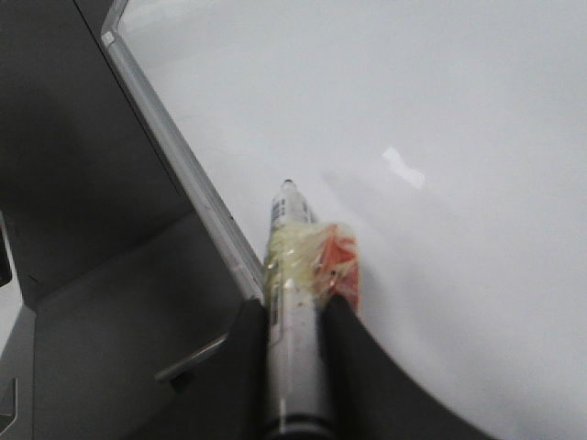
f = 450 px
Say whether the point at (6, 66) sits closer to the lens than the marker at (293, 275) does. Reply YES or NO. NO
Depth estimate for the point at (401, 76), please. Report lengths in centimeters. 20 cm or so.
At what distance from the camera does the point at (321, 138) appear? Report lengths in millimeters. Close to 223 mm.
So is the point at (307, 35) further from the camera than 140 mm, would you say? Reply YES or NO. YES
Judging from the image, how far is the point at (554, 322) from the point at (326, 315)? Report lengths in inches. Best guess: 4 in.
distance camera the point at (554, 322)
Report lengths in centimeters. I'd say 15 cm.
